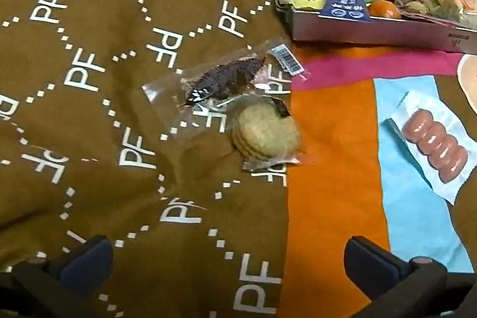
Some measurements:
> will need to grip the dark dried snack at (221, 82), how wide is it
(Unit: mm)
approx. 29 mm
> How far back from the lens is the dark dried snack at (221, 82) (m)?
approx. 0.286 m
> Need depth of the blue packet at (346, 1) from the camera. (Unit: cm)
approx. 29.8 cm
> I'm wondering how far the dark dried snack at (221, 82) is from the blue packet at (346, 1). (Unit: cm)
approx. 14.0 cm
